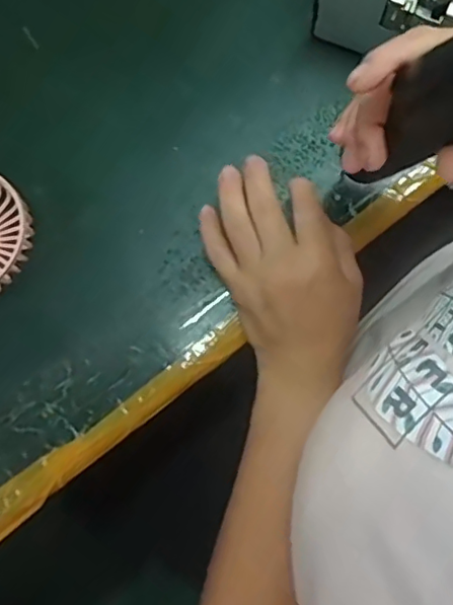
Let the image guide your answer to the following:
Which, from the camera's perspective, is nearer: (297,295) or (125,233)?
(297,295)

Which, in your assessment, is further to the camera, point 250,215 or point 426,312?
point 250,215

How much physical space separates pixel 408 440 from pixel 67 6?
1.282 ft

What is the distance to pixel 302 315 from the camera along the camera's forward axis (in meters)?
0.36

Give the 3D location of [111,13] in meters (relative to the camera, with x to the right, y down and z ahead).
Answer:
(-0.088, -0.222, 0.436)

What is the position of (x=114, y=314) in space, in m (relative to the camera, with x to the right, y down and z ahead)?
(-0.073, 0.006, 0.407)

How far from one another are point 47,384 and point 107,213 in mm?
118

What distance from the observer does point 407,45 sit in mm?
231

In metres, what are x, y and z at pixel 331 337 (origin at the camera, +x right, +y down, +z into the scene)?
(0.067, 0.021, 0.373)

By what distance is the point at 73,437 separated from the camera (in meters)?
0.40

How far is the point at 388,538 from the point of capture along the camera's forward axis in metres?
0.25

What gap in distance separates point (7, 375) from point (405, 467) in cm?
26.4

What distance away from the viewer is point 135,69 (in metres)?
0.43

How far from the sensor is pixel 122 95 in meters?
0.43

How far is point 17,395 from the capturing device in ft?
1.33

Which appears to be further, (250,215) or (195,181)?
(195,181)

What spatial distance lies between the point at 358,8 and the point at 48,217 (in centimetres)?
25.1

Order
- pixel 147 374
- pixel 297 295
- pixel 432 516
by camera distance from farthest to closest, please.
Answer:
pixel 147 374 → pixel 297 295 → pixel 432 516

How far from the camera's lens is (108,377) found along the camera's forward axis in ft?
1.32

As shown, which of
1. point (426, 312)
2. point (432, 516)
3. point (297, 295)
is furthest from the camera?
point (297, 295)

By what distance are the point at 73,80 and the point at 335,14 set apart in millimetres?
198

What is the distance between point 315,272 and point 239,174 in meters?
0.08

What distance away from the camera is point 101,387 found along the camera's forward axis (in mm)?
401
